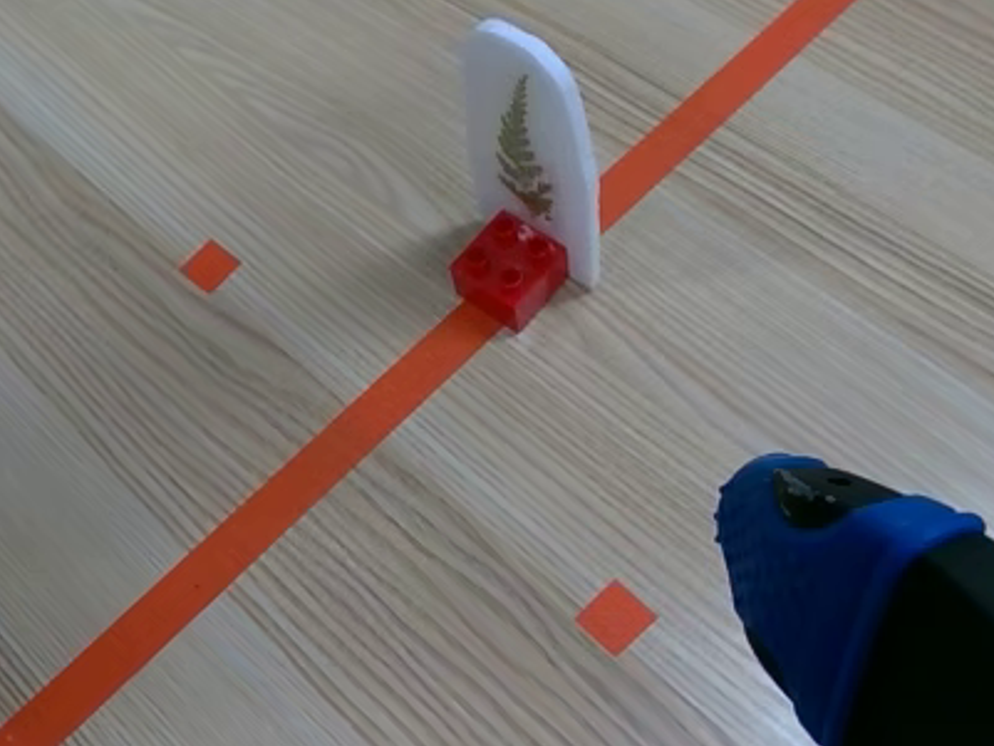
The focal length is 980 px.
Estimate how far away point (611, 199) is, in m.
0.399
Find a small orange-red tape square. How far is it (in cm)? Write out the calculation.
Position in the image: (615, 618)
Edges: (594, 597), (636, 639)
Span in the image = √((636 - 594)² + (639 - 597)²) = 59 px
Actual span ≈ 2.0 cm
Distance = focal length · actual span / span in the image = 980 · 2.0 / 59 = 33.2 cm
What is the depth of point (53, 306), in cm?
40.6
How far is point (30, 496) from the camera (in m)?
0.370
